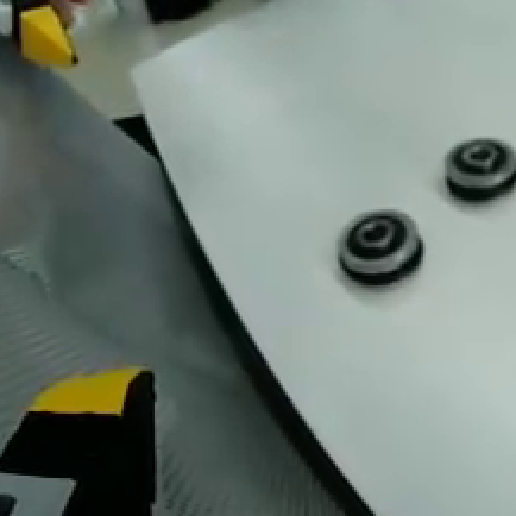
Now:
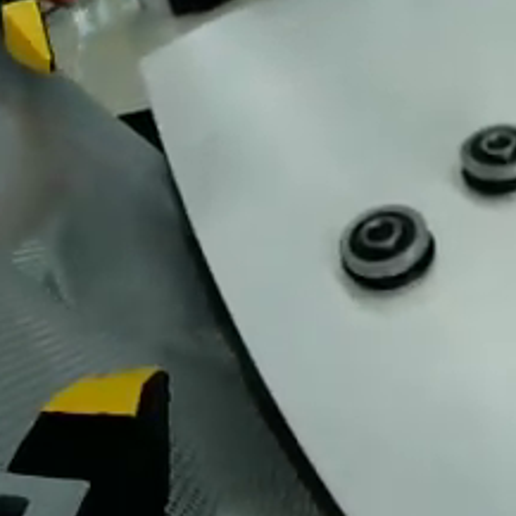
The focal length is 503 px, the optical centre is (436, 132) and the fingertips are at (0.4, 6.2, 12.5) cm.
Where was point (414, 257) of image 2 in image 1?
[404, 257]
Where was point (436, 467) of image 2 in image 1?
[433, 444]
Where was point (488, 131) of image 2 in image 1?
[470, 144]
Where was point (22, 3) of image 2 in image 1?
[38, 10]
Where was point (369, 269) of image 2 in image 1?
[365, 267]
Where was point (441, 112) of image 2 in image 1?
[422, 126]
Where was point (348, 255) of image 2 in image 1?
[345, 254]
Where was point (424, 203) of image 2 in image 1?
[413, 208]
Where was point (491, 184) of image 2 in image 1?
[472, 191]
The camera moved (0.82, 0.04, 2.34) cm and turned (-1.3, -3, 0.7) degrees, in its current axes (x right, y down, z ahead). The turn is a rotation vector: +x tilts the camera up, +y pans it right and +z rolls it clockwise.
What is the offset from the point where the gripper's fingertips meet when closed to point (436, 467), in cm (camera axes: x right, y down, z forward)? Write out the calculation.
Match in image 1: (433, 444)
Lens distortion: too large to triangulate
Depth by eye: about 14.8 cm
Right of the camera: about 0.0 cm
Down from the camera: about 11.7 cm
From the fingertips = (right, down, depth) - fingertips = (0.0, 11.7, 14.8) - (0.4, 6.2, 12.5) = (-0.4, 5.5, 2.3) cm
Would the fingertips close on that exact spot? no
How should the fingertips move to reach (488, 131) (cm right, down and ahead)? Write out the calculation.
Match in image 1: (470, 144)
Lens distortion: small
With the camera's turn undone = (470, 144) rotated by (1.3, 3, -0.7) degrees = (497, 132)
Shift in x = 497 - 488 = 9 px, too small to triangulate
Depth by eye: about 26.8 cm
Right of the camera = (x - centre x) * depth / focal length = (488 - 436) * 26.8 / 503 = 2.8 cm
Down from the camera = (y - centre y) * depth / focal length = (131 - 132) * 26.8 / 503 = -0.1 cm
From the fingertips = (right, down, depth) - fingertips = (2.8, -0.1, 26.8) - (0.4, 6.2, 12.5) = (2.4, -6.3, 14.3) cm
Would the fingertips close on that exact spot? no
